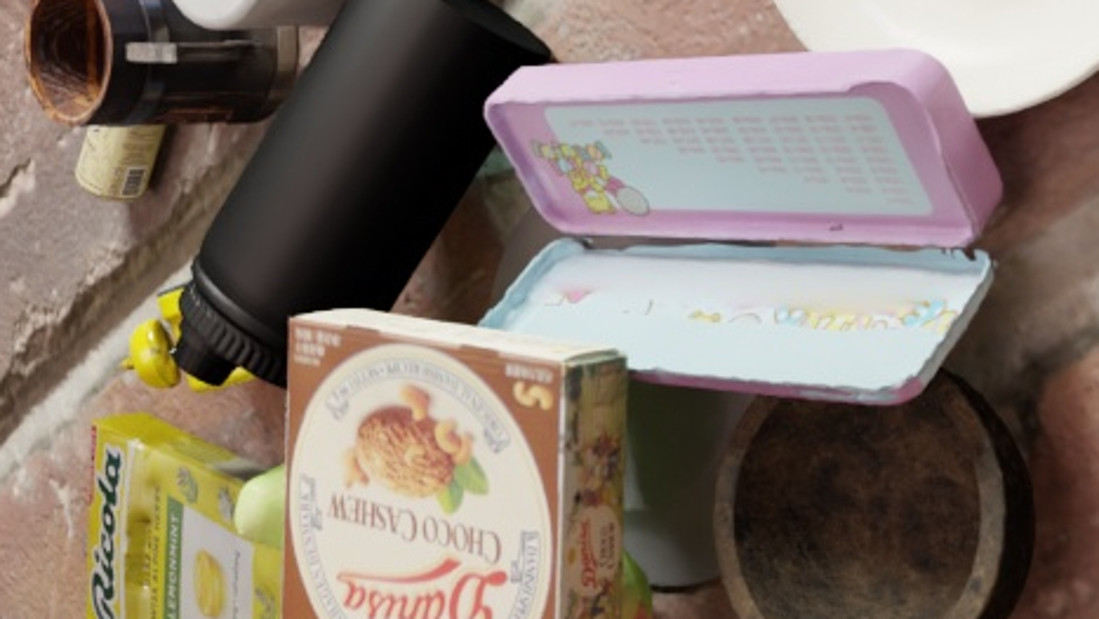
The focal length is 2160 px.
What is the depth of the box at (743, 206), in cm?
78.9
